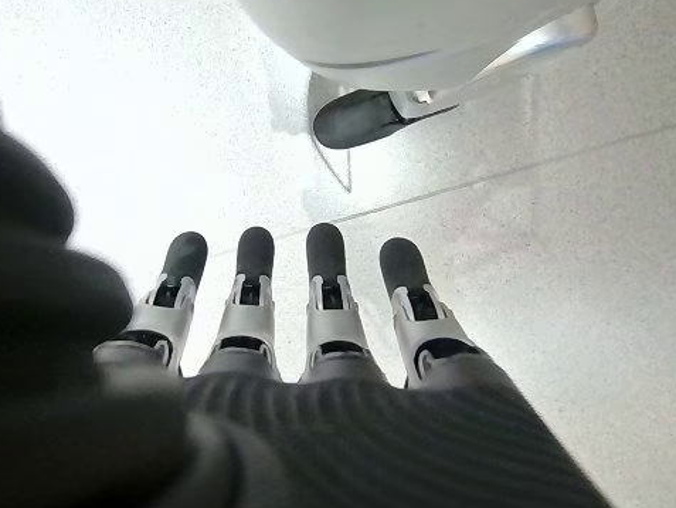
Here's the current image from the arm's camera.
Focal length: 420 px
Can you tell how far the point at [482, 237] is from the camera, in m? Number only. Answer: 0.55
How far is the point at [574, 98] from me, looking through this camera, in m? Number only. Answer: 0.50
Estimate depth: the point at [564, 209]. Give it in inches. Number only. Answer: 21
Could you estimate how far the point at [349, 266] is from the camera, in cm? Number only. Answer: 56
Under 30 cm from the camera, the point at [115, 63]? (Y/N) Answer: N
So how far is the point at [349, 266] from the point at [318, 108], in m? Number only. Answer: 0.20
